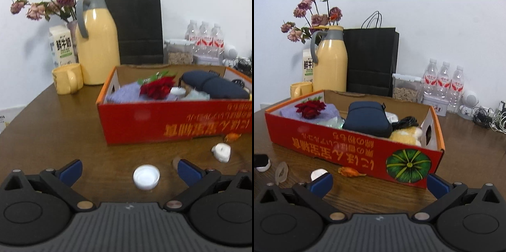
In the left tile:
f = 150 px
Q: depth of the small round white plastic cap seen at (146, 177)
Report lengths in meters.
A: 0.158
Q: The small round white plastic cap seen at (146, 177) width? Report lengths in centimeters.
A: 3.0
